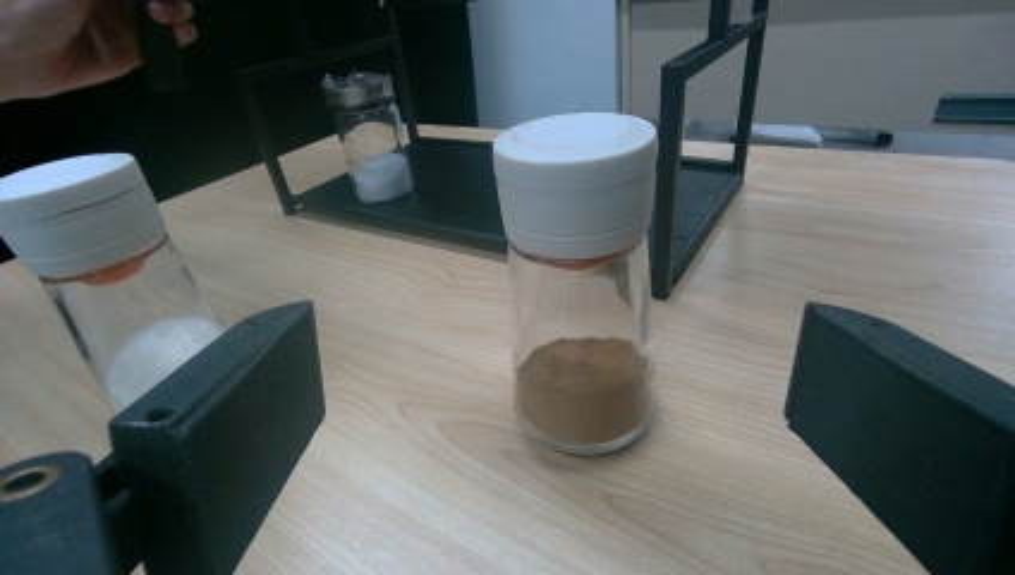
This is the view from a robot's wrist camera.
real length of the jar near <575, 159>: 15 cm
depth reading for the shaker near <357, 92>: 47 cm
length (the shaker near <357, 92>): 11 cm
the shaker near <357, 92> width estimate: 6 cm
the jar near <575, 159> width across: 6 cm
